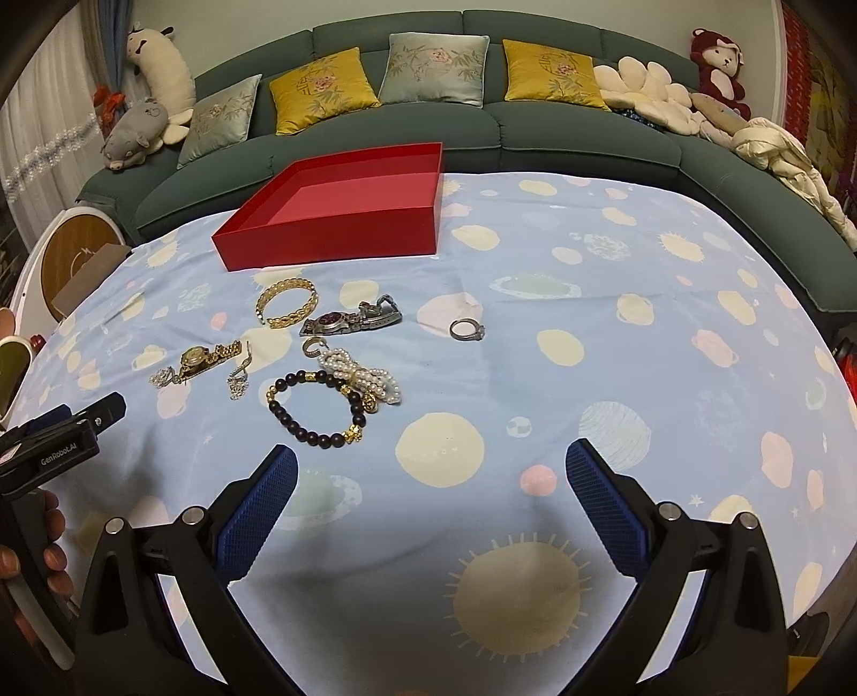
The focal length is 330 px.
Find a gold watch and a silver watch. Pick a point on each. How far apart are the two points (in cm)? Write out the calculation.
Gold watch: at (201, 356), depth ~ 22.4 cm
Silver watch: at (351, 320), depth ~ 24.1 cm
Gap in the image plane ~ 13.1 cm
Depth gap = 24.1 - 22.4 = 1.7 cm
Straight-line distance = sqrt(gap in the image plane**2 + depth gap**2) = sqrt(13.1**2 + 1.7**2) = 13.2 cm
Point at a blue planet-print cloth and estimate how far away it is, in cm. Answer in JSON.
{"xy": [616, 348], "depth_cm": 20.7}
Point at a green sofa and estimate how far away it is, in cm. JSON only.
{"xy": [536, 123], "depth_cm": 79.7}
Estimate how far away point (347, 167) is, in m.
0.45
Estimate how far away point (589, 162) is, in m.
0.82
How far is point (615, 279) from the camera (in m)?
0.26
